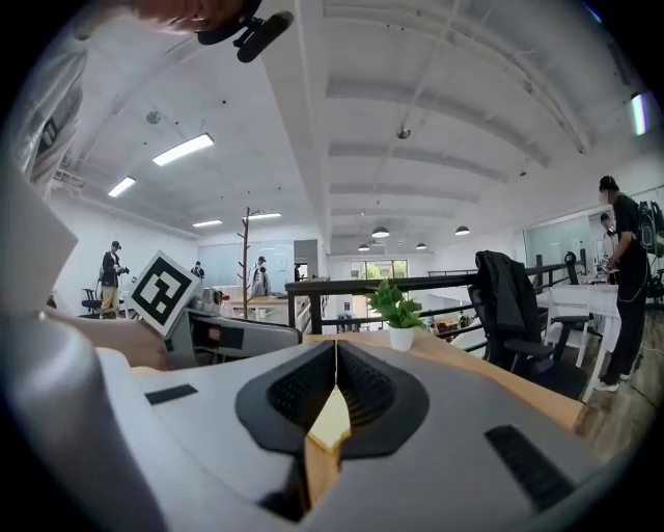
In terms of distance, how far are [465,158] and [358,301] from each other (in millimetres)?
6217

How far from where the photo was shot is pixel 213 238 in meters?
5.299

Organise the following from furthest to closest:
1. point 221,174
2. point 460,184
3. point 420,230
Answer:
point 420,230 → point 460,184 → point 221,174

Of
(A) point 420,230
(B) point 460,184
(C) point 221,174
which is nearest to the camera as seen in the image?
(C) point 221,174

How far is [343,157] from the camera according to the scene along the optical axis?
312.4 centimetres

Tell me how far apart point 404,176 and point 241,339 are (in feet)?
15.725

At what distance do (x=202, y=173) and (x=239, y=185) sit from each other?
3.509 ft

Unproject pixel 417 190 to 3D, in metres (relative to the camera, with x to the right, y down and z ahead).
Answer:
(2.536, -2.324, 4.311)

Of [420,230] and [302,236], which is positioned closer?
[302,236]

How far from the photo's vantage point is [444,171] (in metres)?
3.332

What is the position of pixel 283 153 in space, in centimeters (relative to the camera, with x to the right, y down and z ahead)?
(-113.9, -243.1, 289.5)

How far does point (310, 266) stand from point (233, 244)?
10.138 ft

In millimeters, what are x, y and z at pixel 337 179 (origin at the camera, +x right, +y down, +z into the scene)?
(41, -2347, 3973)

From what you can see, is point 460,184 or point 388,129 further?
point 460,184

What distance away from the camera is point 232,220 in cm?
530.9

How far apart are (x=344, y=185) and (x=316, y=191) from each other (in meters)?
2.724

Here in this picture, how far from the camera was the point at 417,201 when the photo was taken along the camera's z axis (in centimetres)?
475.8

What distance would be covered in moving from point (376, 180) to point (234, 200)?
4.572 metres

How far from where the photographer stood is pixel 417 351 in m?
0.518

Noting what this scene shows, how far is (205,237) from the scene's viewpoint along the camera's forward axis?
17.327 feet

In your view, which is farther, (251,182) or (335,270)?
(335,270)

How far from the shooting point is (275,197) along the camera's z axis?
4.746 m

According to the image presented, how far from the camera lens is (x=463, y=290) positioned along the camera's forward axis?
4.957m
